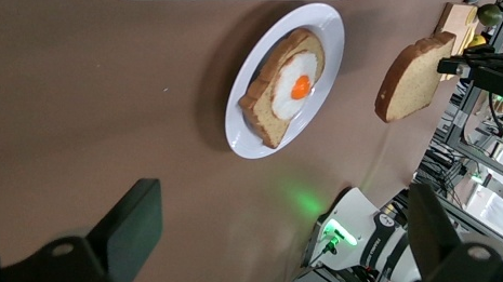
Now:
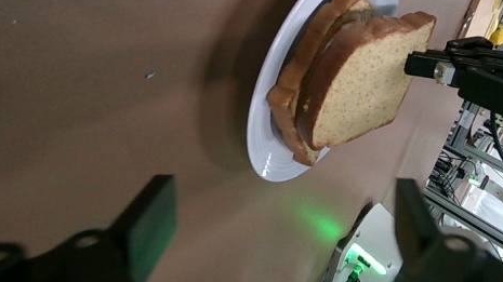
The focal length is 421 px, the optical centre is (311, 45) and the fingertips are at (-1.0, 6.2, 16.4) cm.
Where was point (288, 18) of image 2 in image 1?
[251, 53]
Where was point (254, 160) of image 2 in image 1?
[232, 143]
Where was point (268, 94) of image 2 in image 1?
[239, 101]
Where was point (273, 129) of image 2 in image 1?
[245, 123]
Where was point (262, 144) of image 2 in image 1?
[237, 133]
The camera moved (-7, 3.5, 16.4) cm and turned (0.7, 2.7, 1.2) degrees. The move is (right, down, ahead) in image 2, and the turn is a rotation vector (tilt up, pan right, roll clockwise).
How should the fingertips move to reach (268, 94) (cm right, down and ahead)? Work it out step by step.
Match in image 1: (239, 101)
Lens distortion: small
Without the rotation = (239, 101) rotated by (-0.7, -2.7, -1.2) degrees = (220, 109)
Disparity in x = 220 - 268 = -48 px
Pixels from centre = 220 - 311 = -91 px
Depth = (focal length · move right - pixels from centre · move ahead) / disparity = (421 · (-7) - (-91) · 16.4) / (-48) = (-2947 - (-1492.4)) / (-48) = -1454.6 / (-48) = 30.3 cm
Right of the camera = (x - centre x) · depth / focal length = (268 - 311) · 30.3 / 421 = -3.1 cm
Down from the camera = (y - centre y) · depth / focal length = (94 - 45) · 30.3 / 421 = 3.5 cm
From the fingertips = (right, down, depth) - fingertips = (-3.1, 3.5, 30.3) - (-1.0, 6.2, 16.4) = (-2.1, -2.7, 13.9) cm
Between the fingers? no
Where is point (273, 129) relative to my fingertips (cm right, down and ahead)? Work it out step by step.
Match in image 1: (245, 123)
Lens distortion: small
Without the rotation = (245, 123) rotated by (-0.7, -2.7, -1.2) degrees = (226, 131)
Disparity in x = 226 - 273 = -47 px
Pixels from centre = 226 - 311 = -85 px
Depth = (focal length · move right - pixels from centre · move ahead) / disparity = (421 · (-7) - (-85) · 16.4) / (-47) = (-2947 - (-1394)) / (-47) = -1553 / (-47) = 33.0 cm
Right of the camera = (x - centre x) · depth / focal length = (273 - 311) · 33.0 / 421 = -3.0 cm
Down from the camera = (y - centre y) · depth / focal length = (129 - 45) · 33.0 / 421 = 6.6 cm
From the fingertips = (right, down, depth) - fingertips = (-3.0, 6.6, 33.0) - (-1.0, 6.2, 16.4) = (-2.0, 0.4, 16.6) cm
Between the fingers? no
